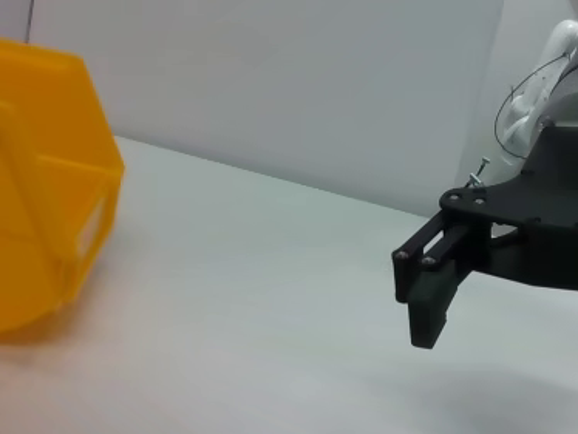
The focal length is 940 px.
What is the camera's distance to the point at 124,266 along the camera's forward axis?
1.883 ft

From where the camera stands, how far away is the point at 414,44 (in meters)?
0.790

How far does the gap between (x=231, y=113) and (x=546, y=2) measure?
5.905 ft

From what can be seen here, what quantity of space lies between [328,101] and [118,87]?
0.191 meters

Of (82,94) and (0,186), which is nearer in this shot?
(0,186)

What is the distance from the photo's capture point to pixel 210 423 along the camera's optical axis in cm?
42.7

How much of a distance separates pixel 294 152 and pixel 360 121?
0.216 ft

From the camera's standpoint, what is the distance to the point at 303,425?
17.43 inches

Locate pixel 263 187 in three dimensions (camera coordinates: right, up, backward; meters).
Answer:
(-0.021, 0.025, -0.789)

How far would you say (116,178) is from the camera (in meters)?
0.534

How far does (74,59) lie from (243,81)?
1.014 ft

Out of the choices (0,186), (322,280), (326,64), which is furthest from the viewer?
(326,64)

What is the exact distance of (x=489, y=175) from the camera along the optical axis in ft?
6.880

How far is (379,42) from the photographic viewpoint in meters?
0.794

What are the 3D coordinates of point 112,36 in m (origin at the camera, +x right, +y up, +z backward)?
(-0.157, 0.160, -0.830)

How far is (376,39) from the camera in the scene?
2.602 ft

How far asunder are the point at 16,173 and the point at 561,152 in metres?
0.231

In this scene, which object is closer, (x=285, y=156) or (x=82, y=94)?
(x=82, y=94)

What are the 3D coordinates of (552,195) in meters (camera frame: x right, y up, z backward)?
(0.103, 0.009, -0.368)

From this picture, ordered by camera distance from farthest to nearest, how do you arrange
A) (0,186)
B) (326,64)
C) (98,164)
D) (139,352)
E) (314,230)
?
(326,64)
(314,230)
(98,164)
(139,352)
(0,186)

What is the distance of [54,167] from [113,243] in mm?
86

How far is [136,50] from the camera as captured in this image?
83.0 cm

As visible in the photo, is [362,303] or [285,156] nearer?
[362,303]
